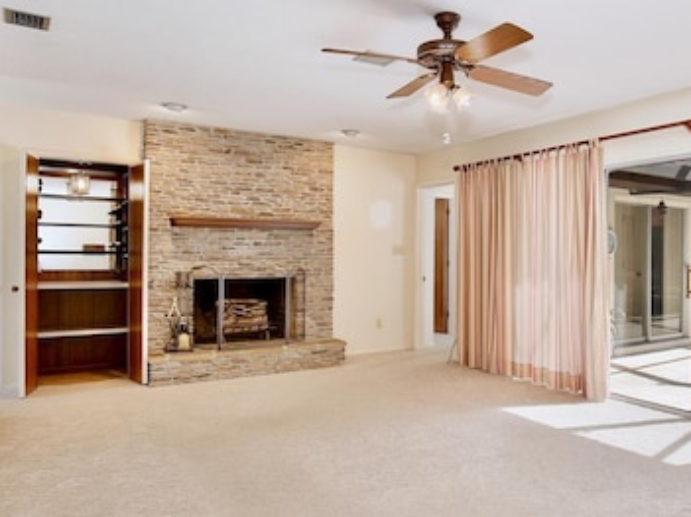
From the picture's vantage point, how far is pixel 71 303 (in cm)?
699

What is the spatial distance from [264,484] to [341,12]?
100 inches

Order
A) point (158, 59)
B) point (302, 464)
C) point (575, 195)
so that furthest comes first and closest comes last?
point (575, 195), point (158, 59), point (302, 464)

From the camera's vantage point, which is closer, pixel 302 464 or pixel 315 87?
pixel 302 464

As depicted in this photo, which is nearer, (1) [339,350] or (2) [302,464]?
(2) [302,464]

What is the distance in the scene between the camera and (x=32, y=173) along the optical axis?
5.85 m

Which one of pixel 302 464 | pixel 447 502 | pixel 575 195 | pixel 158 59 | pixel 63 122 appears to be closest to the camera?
pixel 447 502

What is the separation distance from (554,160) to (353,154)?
8.81 ft

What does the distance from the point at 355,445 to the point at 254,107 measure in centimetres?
315

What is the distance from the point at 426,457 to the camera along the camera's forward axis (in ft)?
12.0

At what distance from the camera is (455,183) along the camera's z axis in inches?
271

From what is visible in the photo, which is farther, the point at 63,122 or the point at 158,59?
the point at 63,122

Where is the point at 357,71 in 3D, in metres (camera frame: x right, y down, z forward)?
(0.10, -1.32, 4.35)

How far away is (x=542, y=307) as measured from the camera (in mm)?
5520

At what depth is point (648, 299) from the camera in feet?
18.9

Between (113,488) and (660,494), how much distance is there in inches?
111

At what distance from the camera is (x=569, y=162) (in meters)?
5.22

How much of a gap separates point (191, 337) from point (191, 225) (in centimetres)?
114

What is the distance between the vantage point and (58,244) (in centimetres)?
710

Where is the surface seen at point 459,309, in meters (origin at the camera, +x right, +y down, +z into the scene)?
(1.27, 0.56, 6.59)

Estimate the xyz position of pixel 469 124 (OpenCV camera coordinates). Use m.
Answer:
(1.23, -1.31, 5.85)

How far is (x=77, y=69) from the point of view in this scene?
15.4 feet

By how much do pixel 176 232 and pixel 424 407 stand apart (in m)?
3.16
